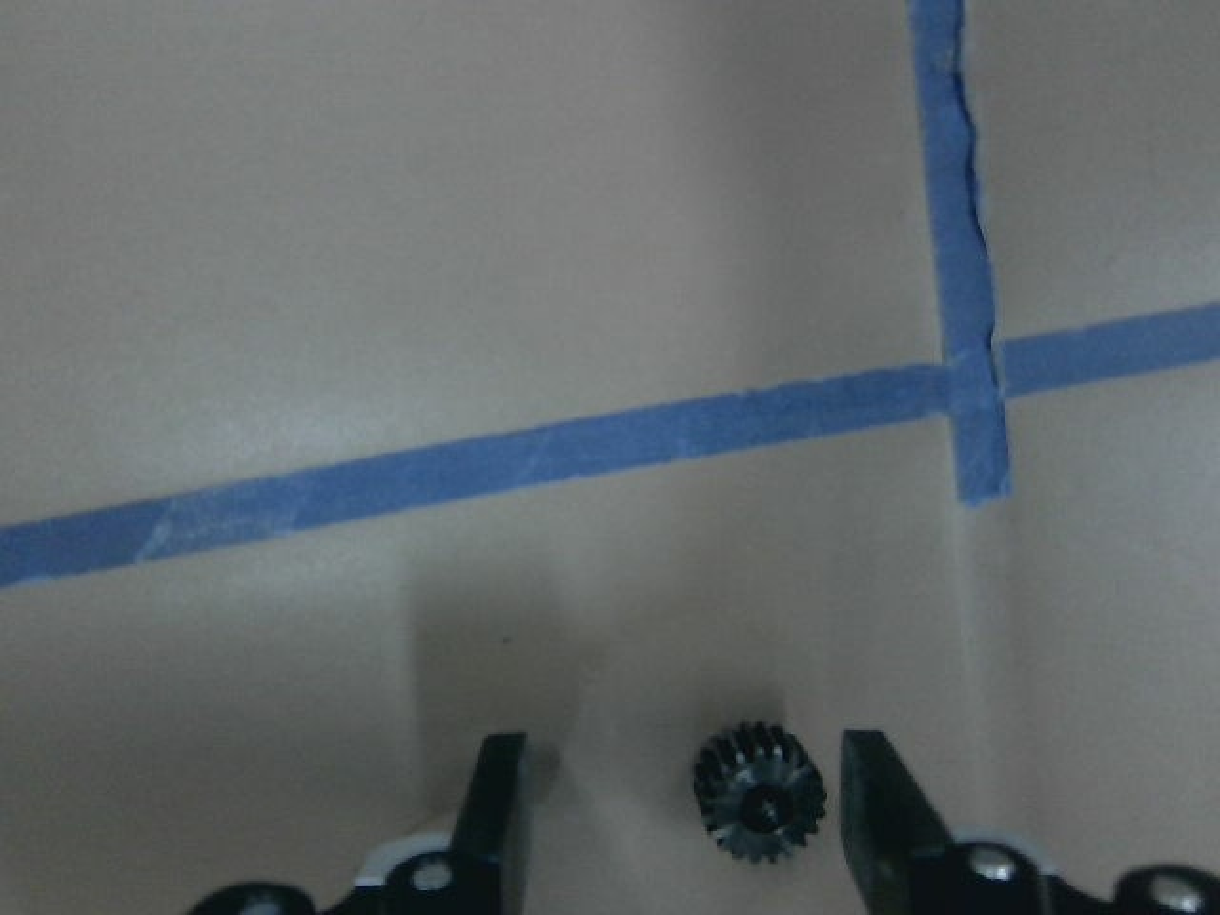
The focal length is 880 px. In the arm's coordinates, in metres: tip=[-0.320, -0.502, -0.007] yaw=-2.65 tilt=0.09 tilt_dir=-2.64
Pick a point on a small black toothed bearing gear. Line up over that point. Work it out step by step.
Small black toothed bearing gear: pixel (761, 793)
Where the gripper would land: (683, 778)
Offset right in the picture: about 0.012 m
Offset up in the picture: about 0.001 m
Picture right, in the arm's axes = (cos(yaw), sin(yaw)) = (cos(-2.65), sin(-2.65)) = (-0.882, -0.472)
Picture up, in the arm's axes = (-sin(yaw), cos(yaw)) = (0.472, -0.882)
Move = offset right * picture right + offset up * picture up = 0.012 * (-0.882, -0.472) + 0.001 * (0.472, -0.882) = (-0.010, -0.007) m
New position = tip + move = (-0.320, -0.502) + (-0.010, -0.007) = (-0.330, -0.509) m
Distance to move = sqrt((-0.010)^2 + (-0.007)^2) = 0.012 m
Lined up to begin with (within 0.02 m)? 0.012 < 0.02, so yes
